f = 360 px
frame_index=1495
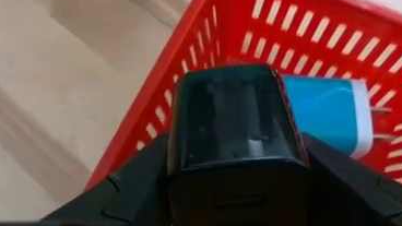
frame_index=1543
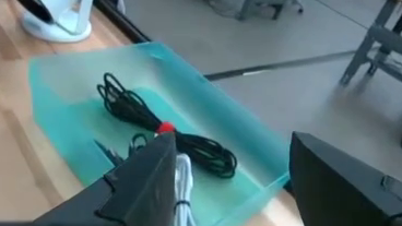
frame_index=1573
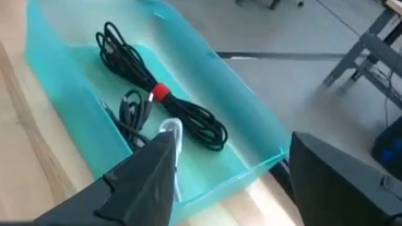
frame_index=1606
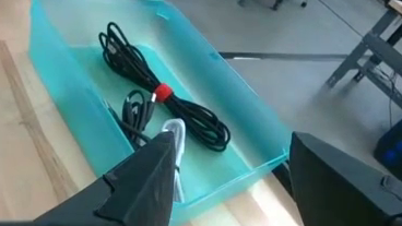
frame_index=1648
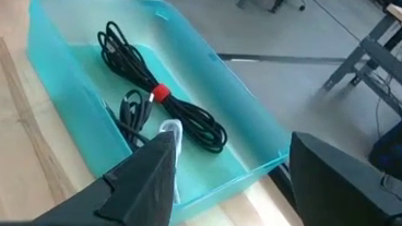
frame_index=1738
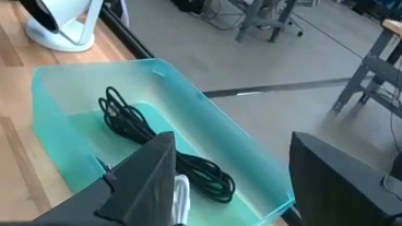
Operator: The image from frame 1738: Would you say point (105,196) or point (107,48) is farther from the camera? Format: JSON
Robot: {"estimate": "point (107,48)"}
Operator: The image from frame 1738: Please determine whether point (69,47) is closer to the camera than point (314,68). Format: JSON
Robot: {"estimate": true}
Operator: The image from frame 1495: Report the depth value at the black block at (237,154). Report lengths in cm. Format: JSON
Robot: {"estimate_cm": 8.2}
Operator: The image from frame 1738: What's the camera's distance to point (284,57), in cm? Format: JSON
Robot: {"estimate_cm": 349.8}
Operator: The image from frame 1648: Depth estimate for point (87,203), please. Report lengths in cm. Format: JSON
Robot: {"estimate_cm": 6.5}
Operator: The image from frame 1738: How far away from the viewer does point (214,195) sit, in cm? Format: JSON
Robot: {"estimate_cm": 39.8}
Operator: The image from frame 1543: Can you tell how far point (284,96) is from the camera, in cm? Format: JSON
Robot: {"estimate_cm": 244.8}
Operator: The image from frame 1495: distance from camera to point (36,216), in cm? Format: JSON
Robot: {"estimate_cm": 16.6}
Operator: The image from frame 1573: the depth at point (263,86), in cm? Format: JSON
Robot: {"estimate_cm": 242.4}
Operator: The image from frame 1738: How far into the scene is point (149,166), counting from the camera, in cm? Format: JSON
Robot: {"estimate_cm": 8.1}
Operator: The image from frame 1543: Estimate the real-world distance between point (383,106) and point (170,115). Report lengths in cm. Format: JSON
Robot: {"estimate_cm": 278.5}
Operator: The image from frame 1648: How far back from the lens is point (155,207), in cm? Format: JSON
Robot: {"estimate_cm": 7.9}
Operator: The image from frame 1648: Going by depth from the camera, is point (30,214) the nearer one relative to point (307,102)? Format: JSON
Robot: {"estimate": true}
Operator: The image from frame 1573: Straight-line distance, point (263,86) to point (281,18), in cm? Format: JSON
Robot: {"estimate_cm": 145.4}
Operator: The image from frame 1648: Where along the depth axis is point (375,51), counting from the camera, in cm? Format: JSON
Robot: {"estimate_cm": 262.7}
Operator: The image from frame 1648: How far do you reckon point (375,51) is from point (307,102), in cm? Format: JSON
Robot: {"estimate_cm": 64.3}
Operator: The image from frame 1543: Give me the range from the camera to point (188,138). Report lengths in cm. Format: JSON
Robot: {"estimate_cm": 41.6}
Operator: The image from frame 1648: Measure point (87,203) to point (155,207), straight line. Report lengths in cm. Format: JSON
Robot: {"estimate_cm": 1.8}
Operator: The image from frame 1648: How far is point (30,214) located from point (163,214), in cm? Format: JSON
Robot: {"estimate_cm": 20.6}
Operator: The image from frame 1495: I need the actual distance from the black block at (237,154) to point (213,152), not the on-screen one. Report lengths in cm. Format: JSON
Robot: {"estimate_cm": 0.6}
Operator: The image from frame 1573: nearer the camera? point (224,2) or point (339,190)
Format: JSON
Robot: {"estimate": "point (339,190)"}
